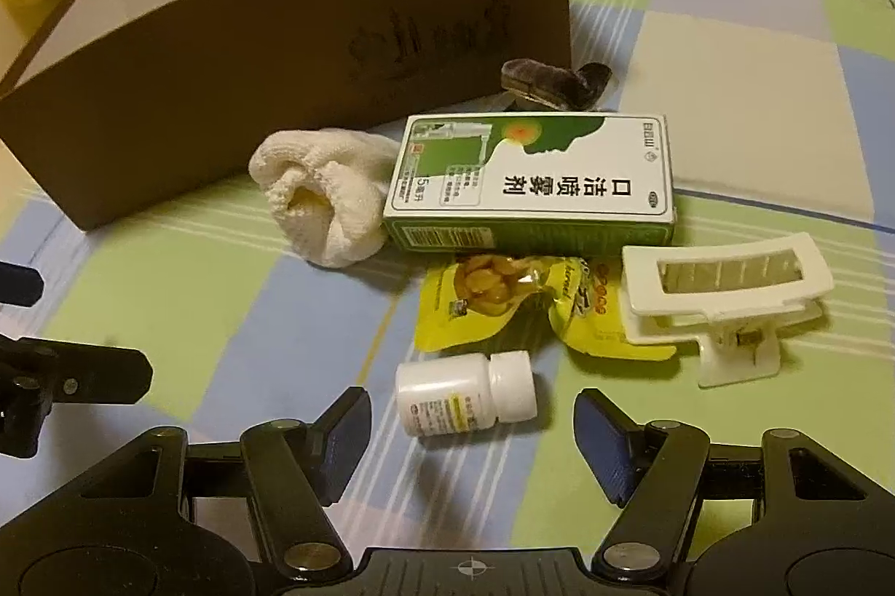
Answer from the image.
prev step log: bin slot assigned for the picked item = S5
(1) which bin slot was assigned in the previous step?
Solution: The assigned bin slot was S5.
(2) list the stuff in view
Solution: brown box, white cloth bundle, green and white carton, yellow snack packet, pill bottle, claw clip, dark fuzzy item, checked cloth, gripper
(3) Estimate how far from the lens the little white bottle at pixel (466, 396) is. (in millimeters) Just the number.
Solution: 182
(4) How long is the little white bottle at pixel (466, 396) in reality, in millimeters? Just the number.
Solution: 47
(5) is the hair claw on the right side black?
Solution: No, the hair claw on the right is white.
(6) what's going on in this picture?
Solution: A black gripper is open around a small bottle lying on a checked cloth, with a few household items and a box behind it.
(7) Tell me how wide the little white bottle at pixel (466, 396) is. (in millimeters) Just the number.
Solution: 28
